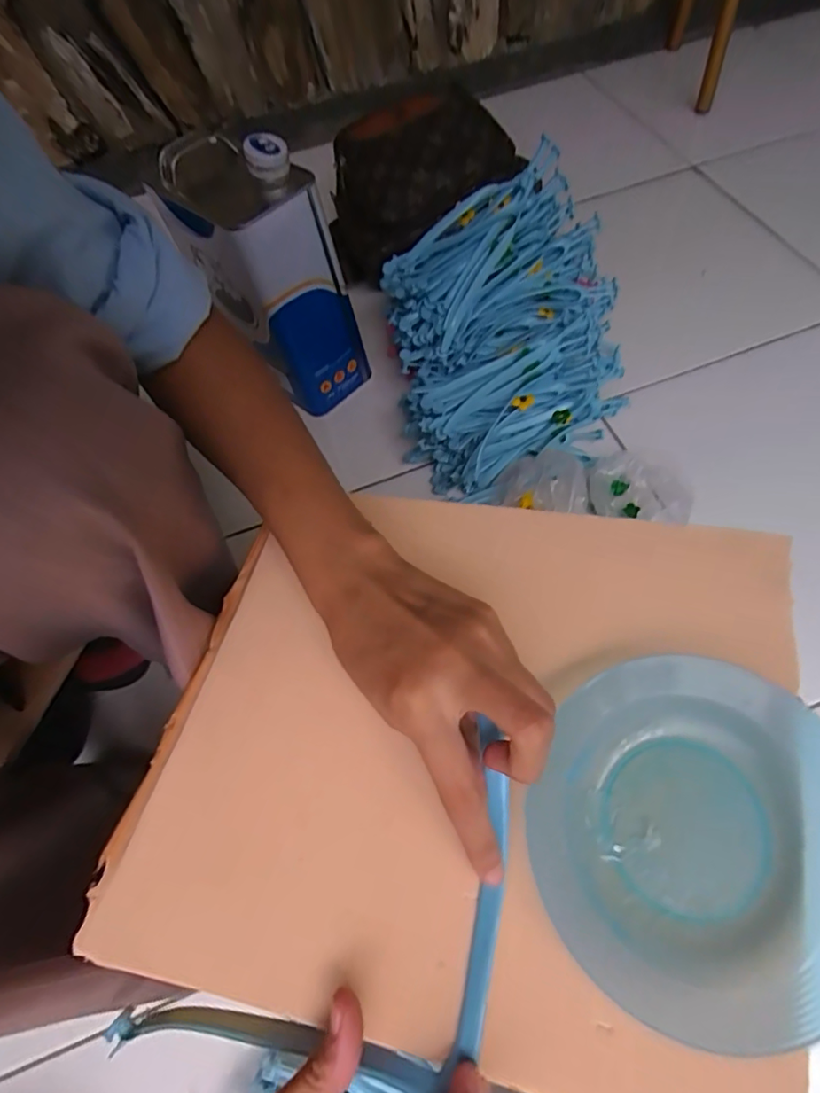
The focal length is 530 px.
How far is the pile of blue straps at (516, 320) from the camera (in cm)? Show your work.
Endpoints: (486, 185), (486, 500)
Actual size ≈ 36.0 cm
Size in the image = 500 − 185 = 315 px
Distance from the camera = focal length × actual size / size in the image = 530 × 36.0 / 315 = 60.6 cm
